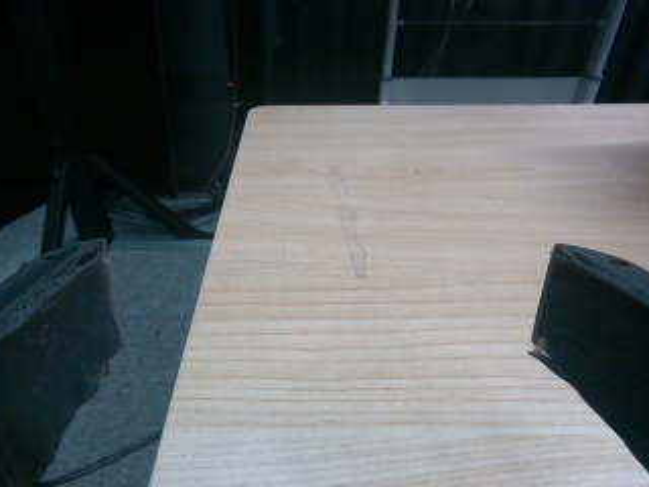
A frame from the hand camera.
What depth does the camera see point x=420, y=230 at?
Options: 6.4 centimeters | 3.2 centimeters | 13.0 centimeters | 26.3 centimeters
26.3 centimeters
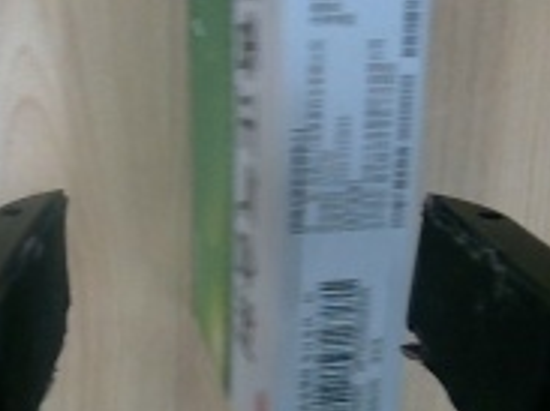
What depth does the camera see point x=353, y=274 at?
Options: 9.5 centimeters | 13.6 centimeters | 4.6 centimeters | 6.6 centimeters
13.6 centimeters
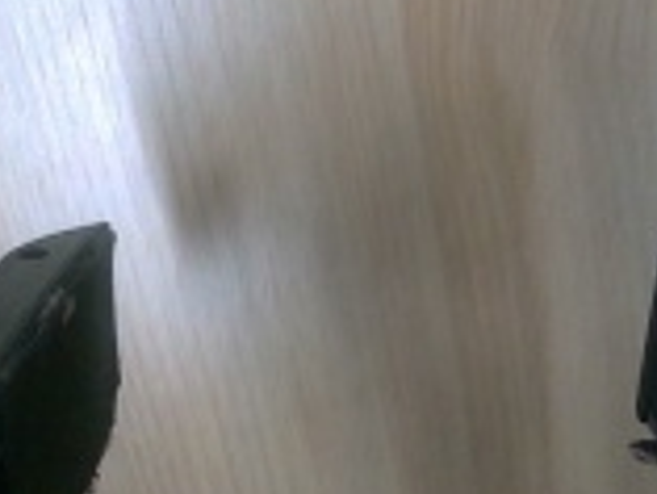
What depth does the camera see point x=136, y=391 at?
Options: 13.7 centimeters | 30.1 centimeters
13.7 centimeters
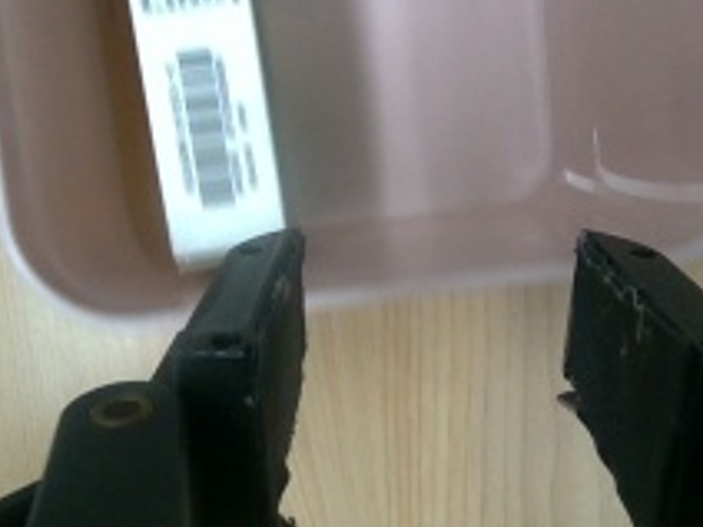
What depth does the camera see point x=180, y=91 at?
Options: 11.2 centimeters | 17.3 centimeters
17.3 centimeters
